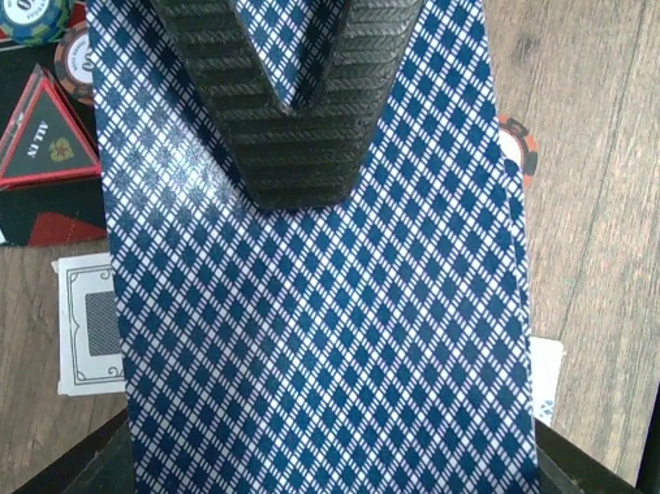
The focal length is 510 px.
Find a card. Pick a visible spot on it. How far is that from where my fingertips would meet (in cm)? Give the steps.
Where the fingertips would meet: at (323, 430), depth ≈ 9.5 cm
Card: at (90, 350), depth ≈ 23.3 cm
Ahead = object depth - fingertip depth = 23.3 - 9.5 = 13.8 cm
Right of the fingertips ≈ -10.6 cm
Down from the fingertips ≈ 1.4 cm
Distance = √(ahead² + right² + down²) = √(13.8² + (-10.6)² + 1.4²) = 17.5 cm
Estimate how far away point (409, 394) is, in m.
0.070
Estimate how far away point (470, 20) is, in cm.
7.3
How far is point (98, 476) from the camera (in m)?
0.066
